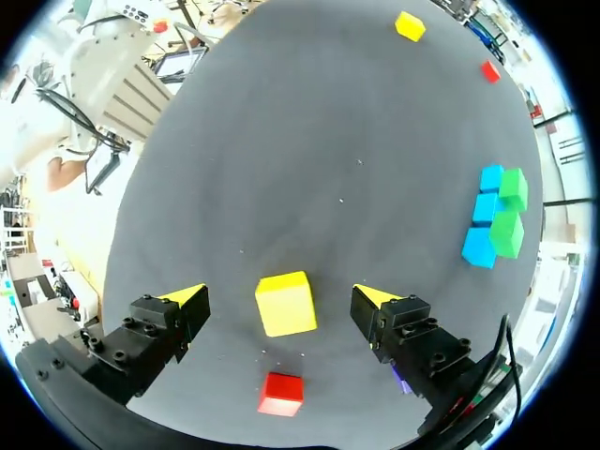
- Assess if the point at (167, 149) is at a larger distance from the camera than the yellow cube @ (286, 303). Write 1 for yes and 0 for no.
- 1
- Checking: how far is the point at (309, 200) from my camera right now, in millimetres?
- approximately 132 millimetres
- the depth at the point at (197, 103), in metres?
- approximately 0.135 metres
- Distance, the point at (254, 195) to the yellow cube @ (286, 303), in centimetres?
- approximately 7.3 centimetres
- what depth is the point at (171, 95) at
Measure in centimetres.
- approximately 38.4 centimetres
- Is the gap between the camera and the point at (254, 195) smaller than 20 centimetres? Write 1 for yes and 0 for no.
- 1
